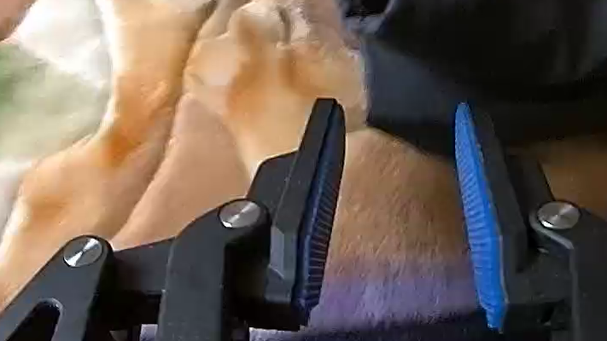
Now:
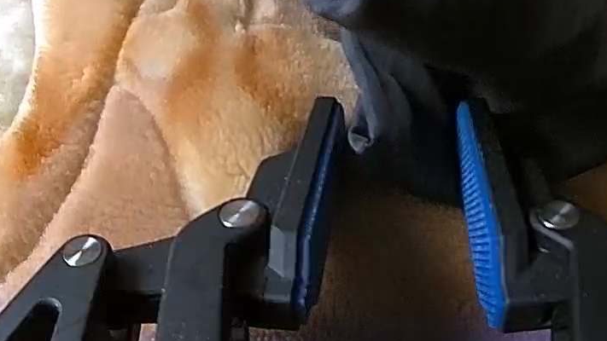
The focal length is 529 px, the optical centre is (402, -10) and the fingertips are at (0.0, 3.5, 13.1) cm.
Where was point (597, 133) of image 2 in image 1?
[583, 119]
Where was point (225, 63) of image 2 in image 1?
[272, 71]
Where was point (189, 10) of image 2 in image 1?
[239, 34]
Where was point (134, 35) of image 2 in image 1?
[196, 55]
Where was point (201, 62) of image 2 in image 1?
[252, 72]
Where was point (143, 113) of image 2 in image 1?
[210, 113]
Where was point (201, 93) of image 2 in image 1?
[254, 94]
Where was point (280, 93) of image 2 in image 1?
[316, 88]
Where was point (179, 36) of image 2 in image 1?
[233, 53]
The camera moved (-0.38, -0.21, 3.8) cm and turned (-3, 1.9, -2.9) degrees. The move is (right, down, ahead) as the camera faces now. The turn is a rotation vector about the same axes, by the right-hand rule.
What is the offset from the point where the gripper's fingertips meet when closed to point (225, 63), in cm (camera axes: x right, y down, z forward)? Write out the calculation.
Match in image 1: (272, 71)
Lens distortion: too large to triangulate
Estimated depth ≈ 12.5 cm
Right of the camera ≈ -4.4 cm
Down from the camera ≈ 1.8 cm
From the fingertips = (right, down, depth) − fingertips = (-4.4, 1.8, 12.5) − (0.0, 3.5, 13.1) = (-4.4, -1.7, -0.6) cm
Between the fingers? maybe
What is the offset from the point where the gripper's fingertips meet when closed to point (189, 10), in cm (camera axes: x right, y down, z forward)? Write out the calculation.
Match in image 1: (239, 34)
Lens distortion: too large to triangulate
Estimated depth ≈ 13.7 cm
Right of the camera ≈ -5.8 cm
Down from the camera ≈ 0.5 cm
From the fingertips = (right, down, depth) − fingertips = (-5.8, 0.5, 13.7) − (0.0, 3.5, 13.1) = (-5.8, -3.0, 0.6) cm
Between the fingers? no
